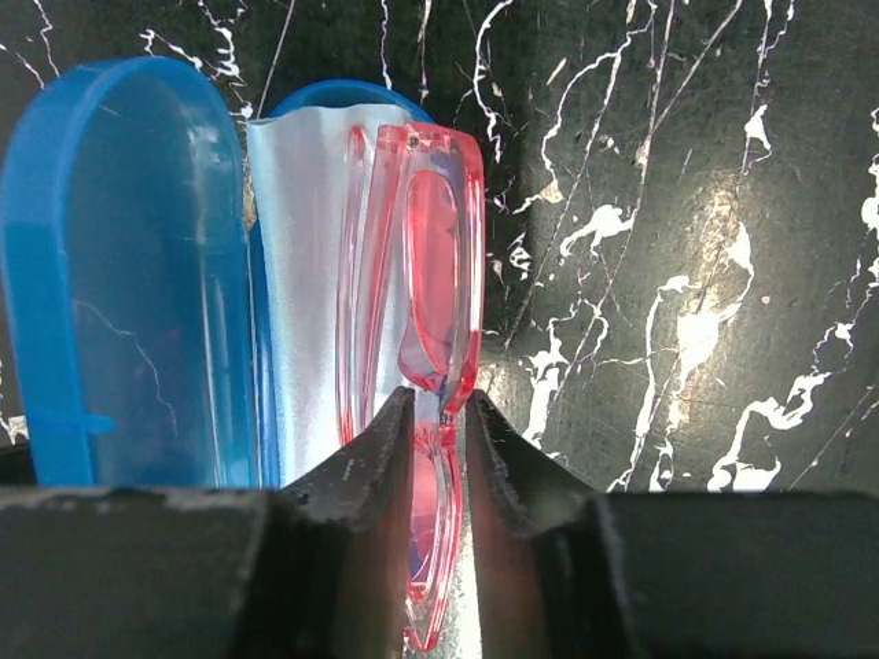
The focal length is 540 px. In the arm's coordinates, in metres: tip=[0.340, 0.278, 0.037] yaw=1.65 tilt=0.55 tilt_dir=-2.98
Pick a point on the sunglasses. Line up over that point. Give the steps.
Sunglasses: pixel (429, 261)
Going straight down, the gripper lands at: (439, 400)
Offset right in the image ≈ -0.002 m
Offset up in the image ≈ 0.039 m
Image right, in the arm's axes = (cos(yaw), sin(yaw)) = (cos(1.65), sin(1.65)) = (-0.079, 0.997)
Image up, in the arm's axes = (-sin(yaw), cos(yaw)) = (-0.997, -0.079)
Move = offset right * image right + offset up * image up = -0.002 * (-0.079, 0.997) + 0.039 * (-0.997, -0.079) = (-0.039, -0.005) m
Target = tip + move = (0.340, 0.278) + (-0.039, -0.005) = (0.301, 0.273) m
Length of the move = sqrt((-0.039)^2 + (-0.005)^2) = 0.039 m
Lined up before moving (within 0.02 m)? 0.039 >= 0.02, so no
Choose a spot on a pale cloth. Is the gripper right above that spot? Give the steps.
Pale cloth: pixel (295, 275)
Going straight down, the gripper lands at: (439, 400)
Offset right in the image ≈ -0.041 m
Offset up in the image ≈ 0.033 m
Image right, in the arm's axes = (cos(yaw), sin(yaw)) = (cos(1.65), sin(1.65)) = (-0.079, 0.997)
Image up, in the arm's axes = (-sin(yaw), cos(yaw)) = (-0.997, -0.079)
Move = offset right * image right + offset up * image up = -0.041 * (-0.079, 0.997) + 0.033 * (-0.997, -0.079) = (-0.030, -0.043) m
Target = tip + move = (0.340, 0.278) + (-0.030, -0.043) = (0.310, 0.235) m
Length of the move = sqrt((-0.030)^2 + (-0.043)^2) = 0.052 m
Lined up (within 0.02 m)? 0.052 >= 0.02, so no
